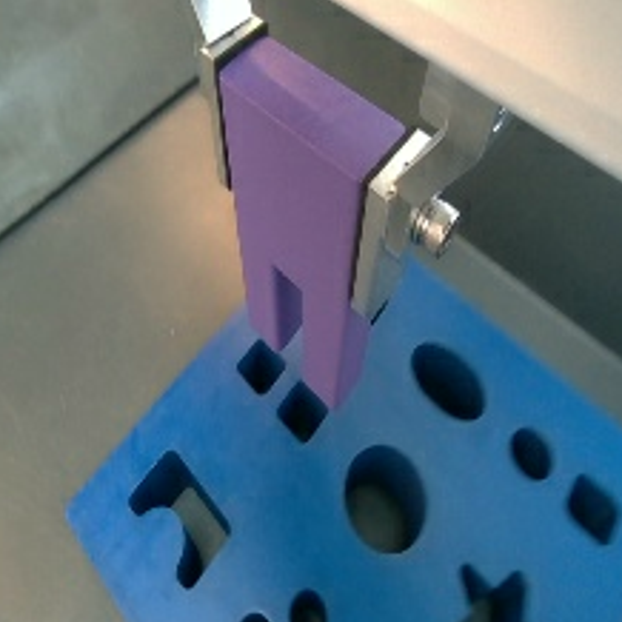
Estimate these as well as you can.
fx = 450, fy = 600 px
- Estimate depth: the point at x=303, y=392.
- 10.4 inches
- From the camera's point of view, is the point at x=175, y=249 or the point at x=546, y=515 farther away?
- the point at x=175, y=249
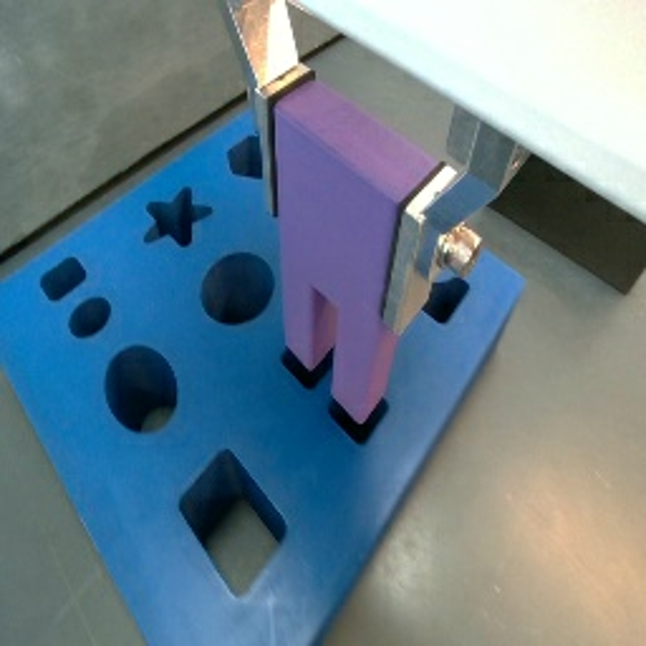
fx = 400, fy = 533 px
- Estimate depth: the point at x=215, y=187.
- 10.6 inches
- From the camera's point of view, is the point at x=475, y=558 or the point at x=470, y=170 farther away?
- the point at x=475, y=558
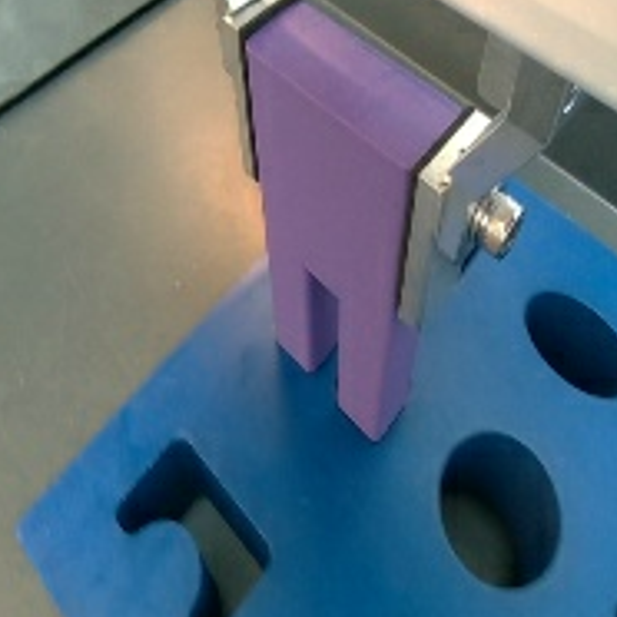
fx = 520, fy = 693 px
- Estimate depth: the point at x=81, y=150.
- 12.8 inches
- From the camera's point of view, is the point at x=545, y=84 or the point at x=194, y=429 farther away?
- the point at x=194, y=429
